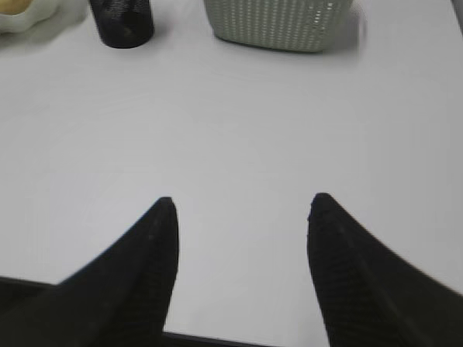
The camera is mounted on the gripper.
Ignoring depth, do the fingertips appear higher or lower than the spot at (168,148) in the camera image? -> lower
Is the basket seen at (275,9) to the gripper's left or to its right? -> right
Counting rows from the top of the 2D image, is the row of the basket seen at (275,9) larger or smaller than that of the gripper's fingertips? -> smaller
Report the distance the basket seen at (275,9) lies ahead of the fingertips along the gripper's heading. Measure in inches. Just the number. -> 15.4
